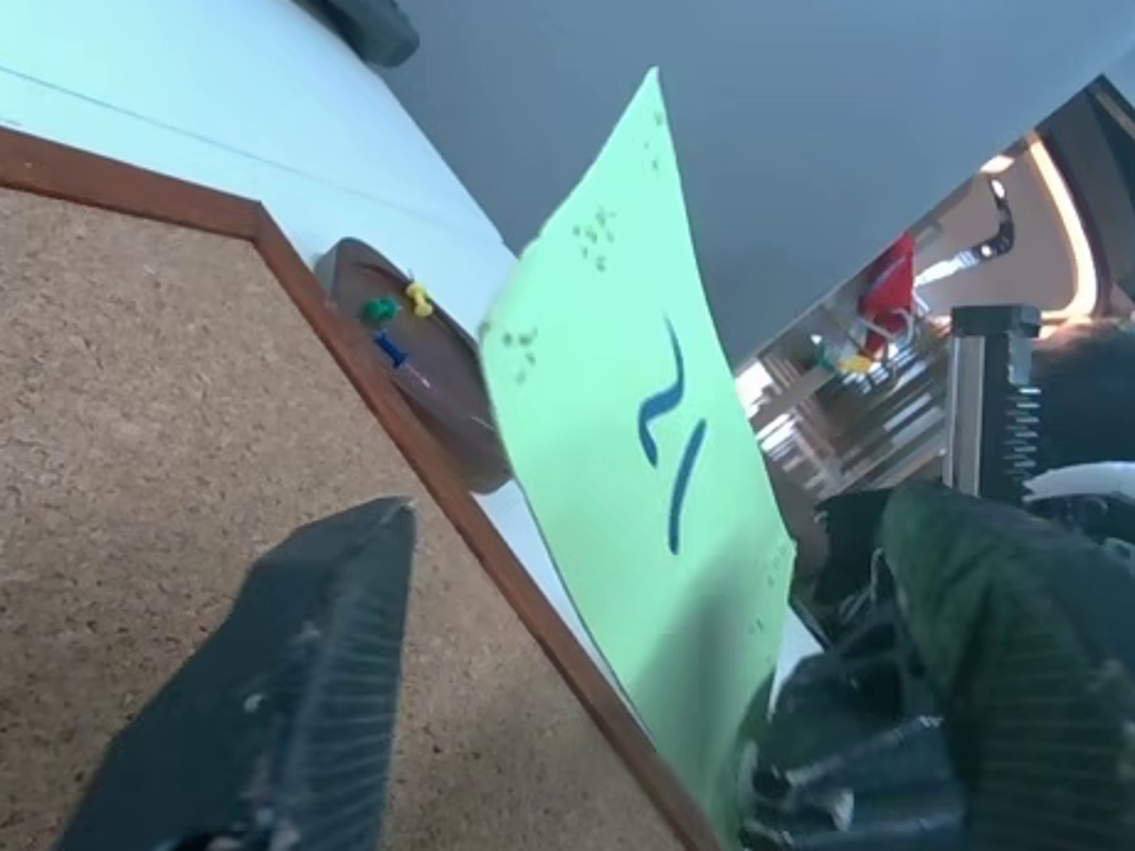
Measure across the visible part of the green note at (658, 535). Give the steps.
Physical size ≈ 6.7 cm
Edge pixels: (564, 202), (735, 802)
Apparent size = sqrt((735 - 564)^2 + (802 - 202)^2) = 624 px
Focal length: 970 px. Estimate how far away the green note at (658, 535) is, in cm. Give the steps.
Distance from the camera = focal length * physical size / apparent size = 970 * 6.7 / 624 = 10.4 cm
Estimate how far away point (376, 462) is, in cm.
25.6
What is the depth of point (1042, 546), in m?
0.083
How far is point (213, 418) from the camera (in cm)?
20.5
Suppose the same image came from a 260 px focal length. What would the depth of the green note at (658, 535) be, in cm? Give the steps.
Distance from the camera = focal length * physical size / apparent size = 260 * 6.7 / 624 = 2.8 cm
